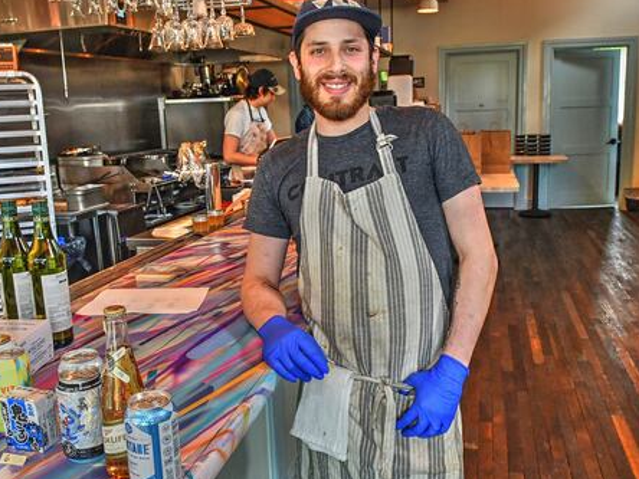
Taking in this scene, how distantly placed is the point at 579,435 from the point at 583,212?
6.73 meters

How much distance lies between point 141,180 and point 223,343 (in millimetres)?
3633

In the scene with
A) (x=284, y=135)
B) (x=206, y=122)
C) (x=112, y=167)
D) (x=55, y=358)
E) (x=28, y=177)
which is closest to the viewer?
(x=55, y=358)

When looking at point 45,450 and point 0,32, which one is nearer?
point 45,450

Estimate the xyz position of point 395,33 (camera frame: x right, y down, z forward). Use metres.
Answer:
(1.05, -2.86, 9.65)

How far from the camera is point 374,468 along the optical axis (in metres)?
1.64

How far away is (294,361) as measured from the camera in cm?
153

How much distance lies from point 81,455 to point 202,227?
208 cm

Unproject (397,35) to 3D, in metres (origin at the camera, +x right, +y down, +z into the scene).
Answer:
(1.09, -2.84, 9.64)

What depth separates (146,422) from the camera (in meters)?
0.96

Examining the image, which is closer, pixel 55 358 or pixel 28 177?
pixel 55 358

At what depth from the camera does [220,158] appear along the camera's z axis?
752 cm

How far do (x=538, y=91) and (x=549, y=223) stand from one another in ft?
6.49

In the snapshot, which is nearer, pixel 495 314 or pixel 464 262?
pixel 464 262

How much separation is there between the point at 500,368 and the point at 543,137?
5.69 m

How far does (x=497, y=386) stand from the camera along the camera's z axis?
374 cm

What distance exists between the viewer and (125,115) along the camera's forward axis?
7.06 metres

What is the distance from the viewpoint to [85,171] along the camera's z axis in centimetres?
505

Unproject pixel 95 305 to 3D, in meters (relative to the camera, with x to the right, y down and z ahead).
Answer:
(-0.62, 0.18, 1.93)

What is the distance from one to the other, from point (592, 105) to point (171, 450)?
31.2ft

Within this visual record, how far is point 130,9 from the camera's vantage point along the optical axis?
102 inches

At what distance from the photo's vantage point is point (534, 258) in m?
6.76

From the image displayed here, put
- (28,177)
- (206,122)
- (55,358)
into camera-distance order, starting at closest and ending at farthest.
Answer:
1. (55,358)
2. (28,177)
3. (206,122)
